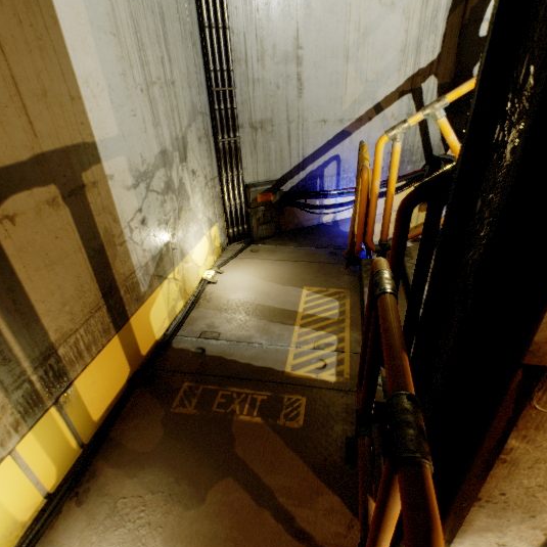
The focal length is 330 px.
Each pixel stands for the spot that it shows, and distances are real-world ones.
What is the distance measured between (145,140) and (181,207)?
0.80 metres

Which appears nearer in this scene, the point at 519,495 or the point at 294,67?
the point at 519,495

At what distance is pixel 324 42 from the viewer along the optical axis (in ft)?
13.5

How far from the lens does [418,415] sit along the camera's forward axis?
2.91 feet

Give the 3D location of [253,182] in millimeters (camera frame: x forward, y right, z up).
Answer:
(4621, -278, 1291)

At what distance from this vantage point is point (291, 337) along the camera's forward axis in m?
3.12

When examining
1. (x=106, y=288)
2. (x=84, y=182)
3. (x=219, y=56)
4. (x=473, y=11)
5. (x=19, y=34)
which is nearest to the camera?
(x=19, y=34)

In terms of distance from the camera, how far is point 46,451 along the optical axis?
206 cm

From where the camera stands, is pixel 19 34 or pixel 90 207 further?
pixel 90 207

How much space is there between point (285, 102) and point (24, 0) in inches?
121

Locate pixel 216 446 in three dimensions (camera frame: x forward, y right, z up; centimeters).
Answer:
(227, -38, -117)

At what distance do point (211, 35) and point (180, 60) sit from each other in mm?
670

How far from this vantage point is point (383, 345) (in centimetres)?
115

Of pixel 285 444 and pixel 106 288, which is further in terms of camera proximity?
pixel 106 288

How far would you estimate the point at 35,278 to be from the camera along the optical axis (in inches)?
74.4

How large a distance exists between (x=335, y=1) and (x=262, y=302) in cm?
379

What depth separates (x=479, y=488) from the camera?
3.69 feet

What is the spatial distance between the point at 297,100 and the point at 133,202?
2.80 metres

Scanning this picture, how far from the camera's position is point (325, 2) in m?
3.89

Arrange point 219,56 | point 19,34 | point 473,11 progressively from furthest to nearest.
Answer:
point 473,11
point 219,56
point 19,34

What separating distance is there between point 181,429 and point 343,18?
16.1ft

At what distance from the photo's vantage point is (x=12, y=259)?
5.76 ft

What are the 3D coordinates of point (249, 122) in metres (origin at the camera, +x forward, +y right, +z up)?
(4.22, -0.29, 1.96)
